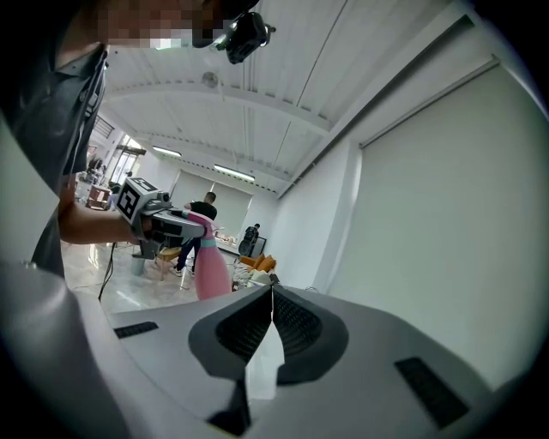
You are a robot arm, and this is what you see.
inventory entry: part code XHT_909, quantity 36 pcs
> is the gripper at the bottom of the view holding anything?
no, nothing that i can see
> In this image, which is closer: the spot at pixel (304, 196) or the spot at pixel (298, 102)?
the spot at pixel (298, 102)
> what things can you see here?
a pink spray bottle, gripper jaws, people, a roller blind, ceiling lights
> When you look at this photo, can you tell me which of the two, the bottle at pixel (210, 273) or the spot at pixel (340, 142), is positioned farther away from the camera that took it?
the spot at pixel (340, 142)
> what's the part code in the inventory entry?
the part code is XHT_909.
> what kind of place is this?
a bright indoor room with white walls and a shiny floor
